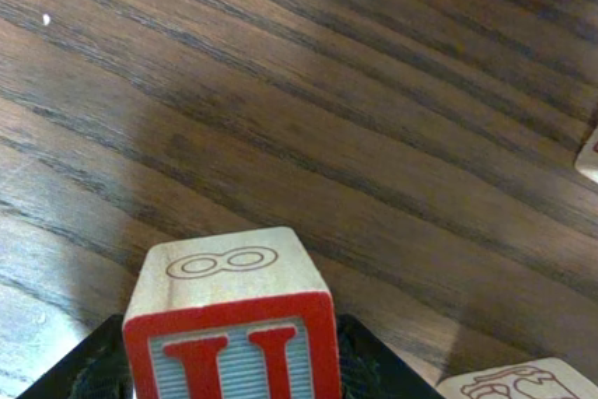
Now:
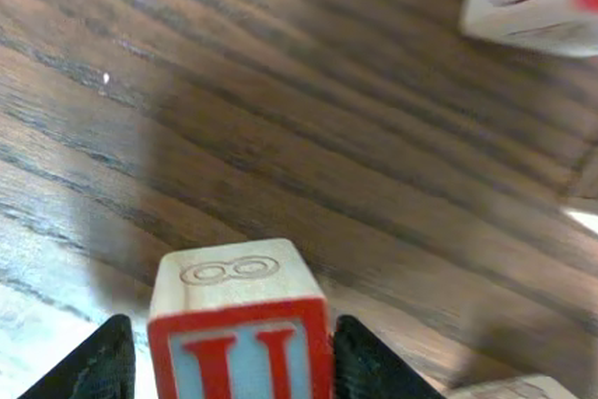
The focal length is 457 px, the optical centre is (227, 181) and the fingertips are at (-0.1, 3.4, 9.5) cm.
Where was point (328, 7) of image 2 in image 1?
out of view
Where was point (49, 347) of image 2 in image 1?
out of view
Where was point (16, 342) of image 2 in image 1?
out of view
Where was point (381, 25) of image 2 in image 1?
out of view
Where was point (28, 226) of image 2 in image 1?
out of view
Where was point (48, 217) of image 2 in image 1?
out of view
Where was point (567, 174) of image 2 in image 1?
[581, 127]
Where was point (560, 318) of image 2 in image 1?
[574, 294]
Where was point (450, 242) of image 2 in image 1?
[448, 208]
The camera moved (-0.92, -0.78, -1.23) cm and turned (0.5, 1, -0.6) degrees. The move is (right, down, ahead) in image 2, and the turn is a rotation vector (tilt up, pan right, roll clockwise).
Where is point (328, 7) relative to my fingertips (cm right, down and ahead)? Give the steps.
Match in image 1: out of view, so can't triangulate
Depth by eye ≈ 9.5 cm
Right of the camera = (x - centre x) × depth / focal length = (328 - 227) × 9.5 / 457 = 2.1 cm
Down from the camera = (y - centre y) × depth / focal length = (7 - 181) × 9.5 / 457 = -3.6 cm
Offset = (right, down, depth) - fingertips = (2.1, -3.6, 9.5) - (-0.1, 3.4, 9.5) = (2.2, -7.0, 0.0) cm
If I closed now, would that point be between the fingertips? no
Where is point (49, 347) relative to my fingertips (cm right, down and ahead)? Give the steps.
Match in image 1: out of view, so can't triangulate
Depth by eye ≈ 10.6 cm
Right of the camera = (x - centre x) × depth / focal length = (49 - 227) × 10.6 / 457 = -4.1 cm
Down from the camera = (y - centre y) × depth / focal length = (347 - 181) × 10.6 / 457 = 3.9 cm
Offset = (right, down, depth) - fingertips = (-4.1, 3.9, 10.6) - (-0.1, 3.4, 9.5) = (-4.0, 0.5, 1.1) cm
If I closed now, would that point be between the fingertips? maybe
